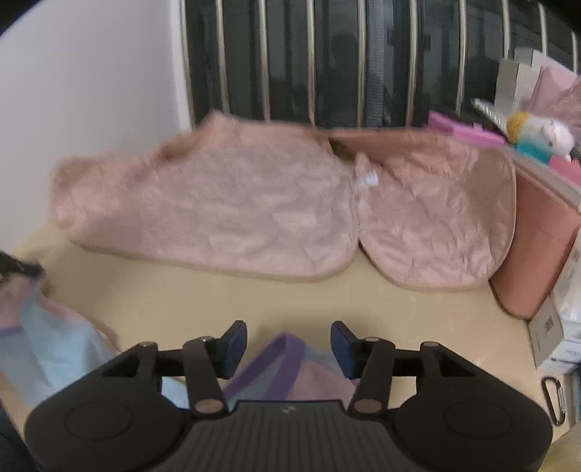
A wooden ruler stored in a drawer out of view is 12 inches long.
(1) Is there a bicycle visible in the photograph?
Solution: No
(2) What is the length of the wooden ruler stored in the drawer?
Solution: The wooden ruler is 12 inches long.
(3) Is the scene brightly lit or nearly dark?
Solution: Brightly lit
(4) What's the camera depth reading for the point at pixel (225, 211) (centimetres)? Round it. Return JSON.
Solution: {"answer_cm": 38}
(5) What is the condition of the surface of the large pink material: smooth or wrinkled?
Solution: Wrinkled
